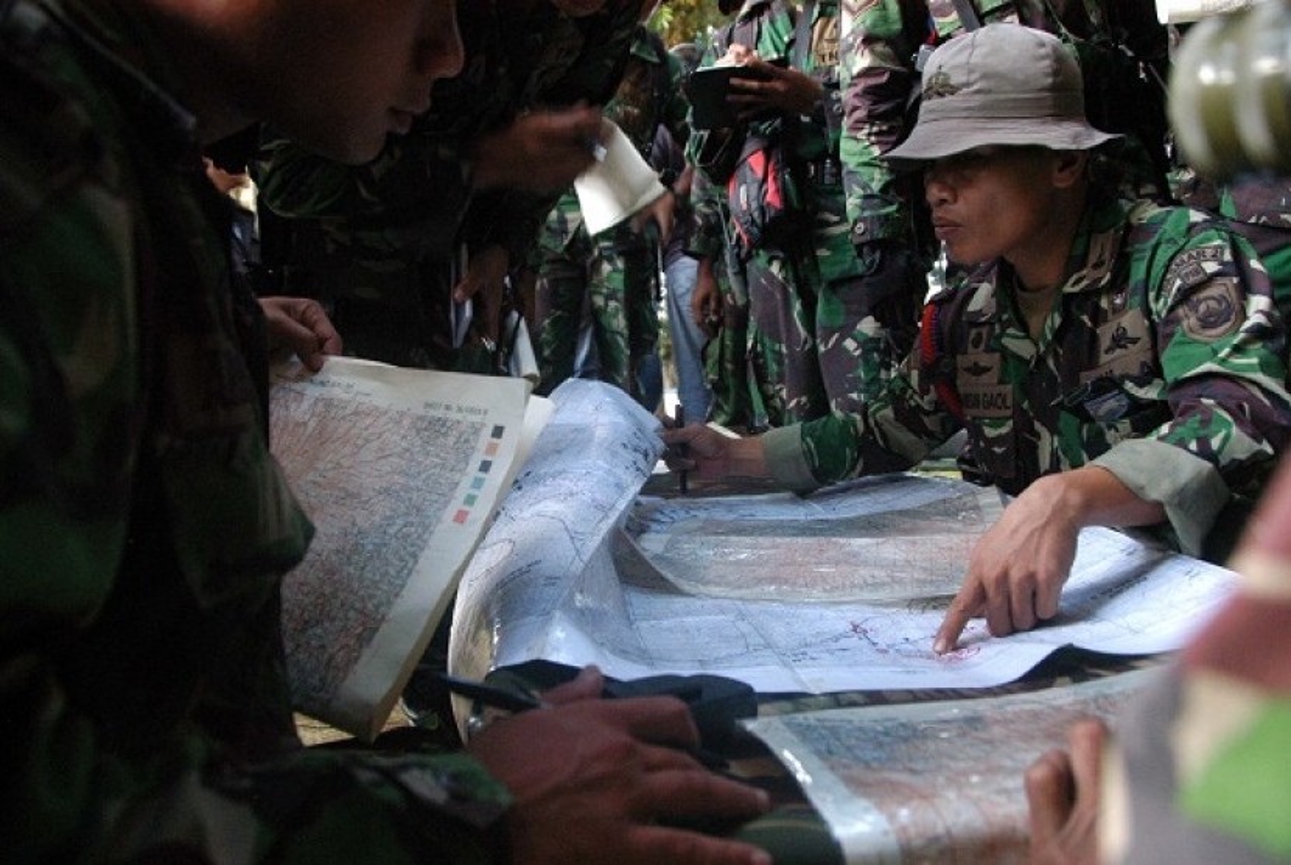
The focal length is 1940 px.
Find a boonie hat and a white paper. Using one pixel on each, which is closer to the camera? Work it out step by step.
Boonie hat: at (997, 95), depth ~ 259.2 cm
White paper: at (786, 633), depth ~ 197.2 cm
Depths: 197.2 < 259.2
Closer to the camera: white paper
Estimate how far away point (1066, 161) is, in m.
2.598
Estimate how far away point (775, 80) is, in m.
3.755
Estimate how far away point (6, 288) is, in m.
1.403
